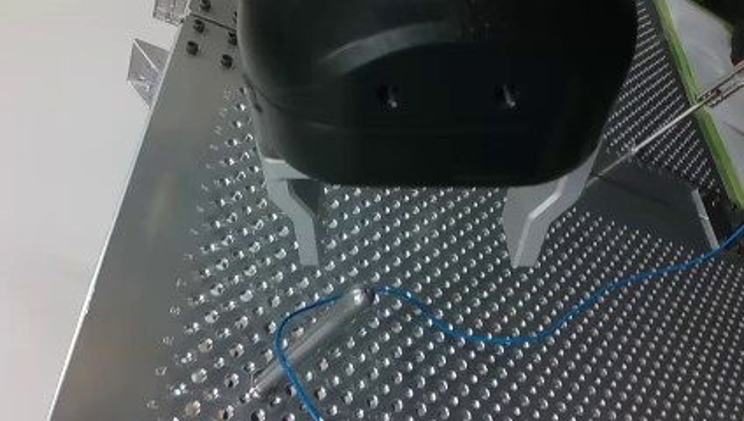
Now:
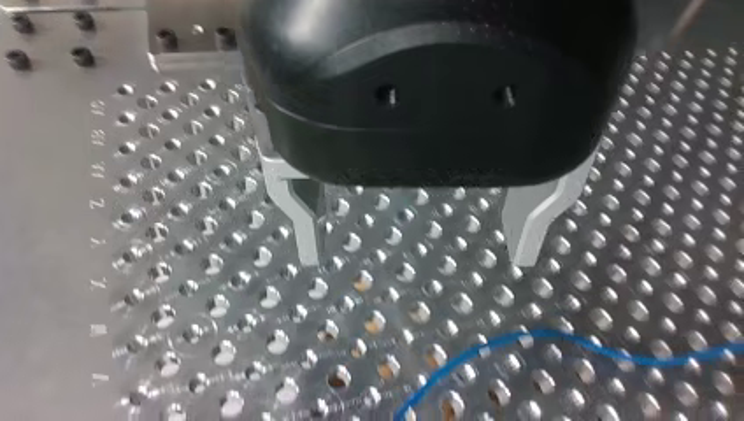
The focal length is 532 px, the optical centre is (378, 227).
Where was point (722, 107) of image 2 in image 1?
[561, 243]
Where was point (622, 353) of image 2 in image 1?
[440, 333]
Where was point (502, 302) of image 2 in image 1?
[394, 285]
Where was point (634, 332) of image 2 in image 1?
[451, 327]
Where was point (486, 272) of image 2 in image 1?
[392, 268]
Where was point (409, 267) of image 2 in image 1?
[356, 248]
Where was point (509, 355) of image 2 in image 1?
[386, 309]
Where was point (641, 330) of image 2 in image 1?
[454, 328]
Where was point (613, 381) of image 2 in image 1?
[429, 342]
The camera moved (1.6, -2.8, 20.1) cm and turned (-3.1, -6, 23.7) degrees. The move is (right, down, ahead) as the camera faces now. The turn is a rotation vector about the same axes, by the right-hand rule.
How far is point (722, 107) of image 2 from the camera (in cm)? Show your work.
Match in image 1: (561, 243)
Lens distortion: small
Corrected for the turn = (561, 243) rotated by (3.1, 6, -23.7) degrees = (610, 125)
Parallax in x = 610 - 722 = -112 px
Pixels from centre = 610 - 378 = 232 px
Depth = (focal length × move right - pixels from centre × move ahead) / parallax = (532 × 1.6 - 232 × 20.1) / (-112) = (851.2 - 4663.2) / (-112) = -3812 / (-112) = 34.0 cm
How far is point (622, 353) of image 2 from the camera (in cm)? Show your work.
Match in image 1: (440, 333)
Lens distortion: small
Corrected for the turn = (440, 333) rotated by (3.1, 6, -23.7) degrees = (527, 260)
Parallax in x = 527 - 622 = -95 px
Pixels from centre = 527 - 378 = 149 px
Depth = (focal length × move right - pixels from centre × move ahead) / parallax = (532 × 1.6 - 149 × 20.1) / (-95) = (851.2 - 2994.9) / (-95) = -2143.7 / (-95) = 22.6 cm
